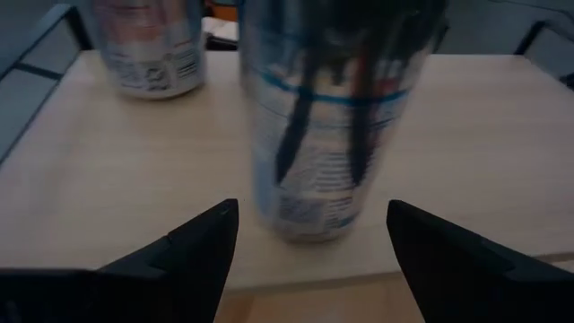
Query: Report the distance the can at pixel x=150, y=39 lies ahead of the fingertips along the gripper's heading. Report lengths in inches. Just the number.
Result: 2.5
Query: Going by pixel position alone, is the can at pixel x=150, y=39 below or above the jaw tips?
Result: above
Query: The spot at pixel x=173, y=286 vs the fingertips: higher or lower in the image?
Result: lower
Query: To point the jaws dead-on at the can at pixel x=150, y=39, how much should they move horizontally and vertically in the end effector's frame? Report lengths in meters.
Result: 0.082 to the left / 0.065 up
